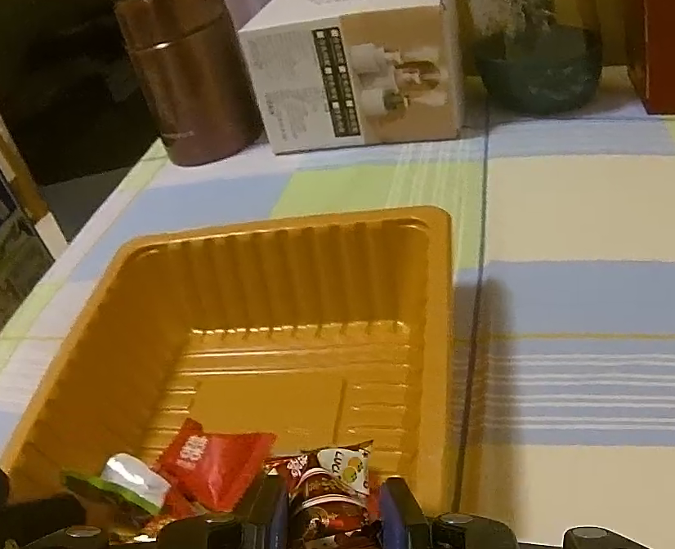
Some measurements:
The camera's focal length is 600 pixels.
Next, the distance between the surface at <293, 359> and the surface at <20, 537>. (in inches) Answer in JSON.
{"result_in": 9.1}
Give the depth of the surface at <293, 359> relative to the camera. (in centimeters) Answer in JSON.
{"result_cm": 37.1}
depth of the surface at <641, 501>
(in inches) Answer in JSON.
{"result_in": 9.4}
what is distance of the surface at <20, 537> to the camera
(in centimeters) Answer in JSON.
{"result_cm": 15.3}
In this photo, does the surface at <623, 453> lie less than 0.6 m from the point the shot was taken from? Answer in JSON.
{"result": true}
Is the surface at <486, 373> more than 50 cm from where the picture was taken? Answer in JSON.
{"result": false}
